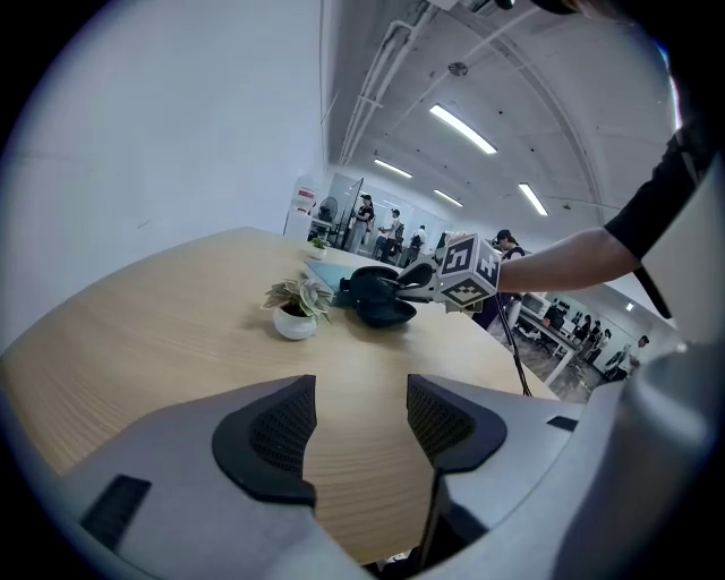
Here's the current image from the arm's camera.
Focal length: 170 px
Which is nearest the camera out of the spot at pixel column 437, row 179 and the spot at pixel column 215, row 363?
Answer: The spot at pixel column 215, row 363.
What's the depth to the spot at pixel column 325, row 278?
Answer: Roughly 372 millimetres.
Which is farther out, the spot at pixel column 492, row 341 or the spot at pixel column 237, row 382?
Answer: The spot at pixel column 492, row 341.
